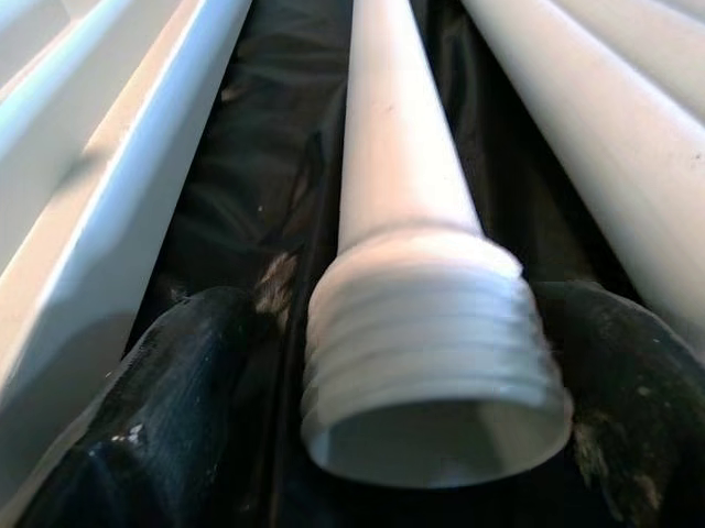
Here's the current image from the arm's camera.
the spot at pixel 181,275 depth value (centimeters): 12.0
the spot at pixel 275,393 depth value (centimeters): 9.1
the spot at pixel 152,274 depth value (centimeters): 11.9
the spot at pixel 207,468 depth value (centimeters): 6.8
